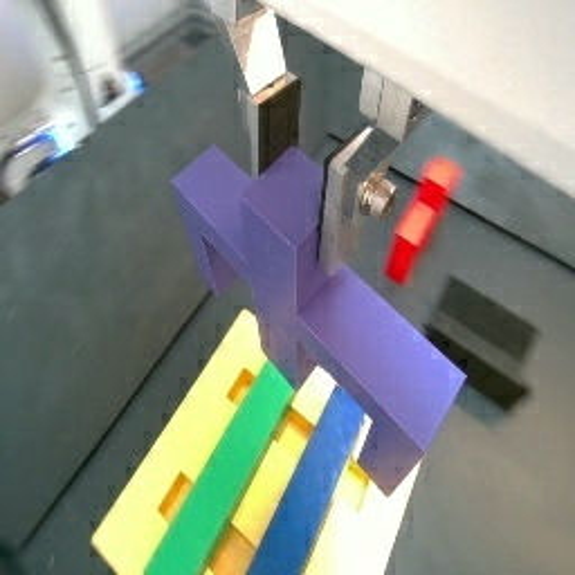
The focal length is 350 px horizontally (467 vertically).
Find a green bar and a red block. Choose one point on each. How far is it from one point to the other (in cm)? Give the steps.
Green bar: pixel (189, 540), depth ≈ 29.0 cm
Red block: pixel (441, 178), depth ≈ 46.6 cm
Offset in the image plane ≈ 39.4 cm
Depth offset = 46.6 − 29.0 = 17.6 cm
Distance = √(offset in the image plane² + depth offset²) = √(39.4² + 17.6²) = 43.2 cm
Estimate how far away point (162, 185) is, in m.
0.454
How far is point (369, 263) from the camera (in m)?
0.528
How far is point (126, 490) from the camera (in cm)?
33.3
